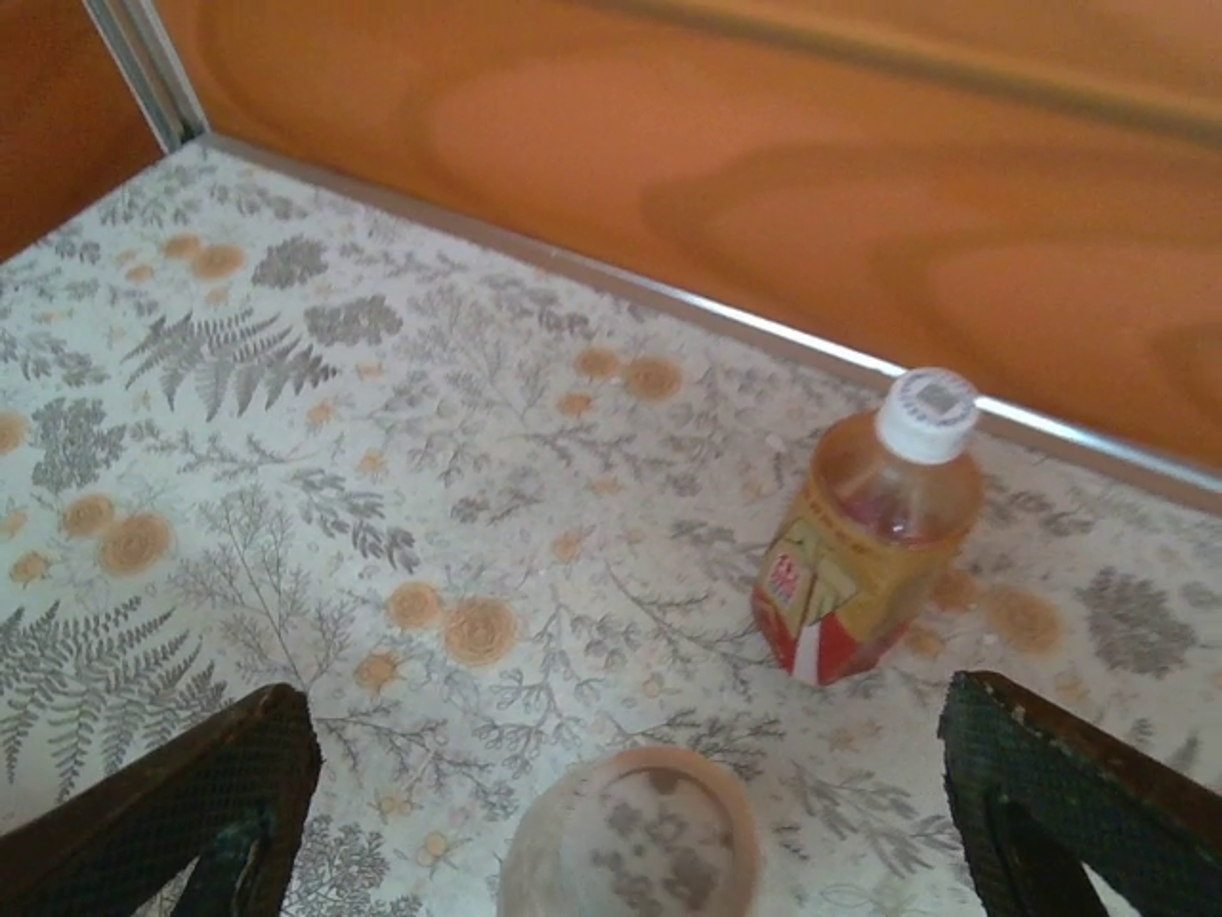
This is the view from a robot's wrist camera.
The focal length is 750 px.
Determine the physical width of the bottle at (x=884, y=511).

6.3 cm

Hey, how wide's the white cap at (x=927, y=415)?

2.8 cm

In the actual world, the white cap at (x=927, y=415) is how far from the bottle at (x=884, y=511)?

4.2 cm

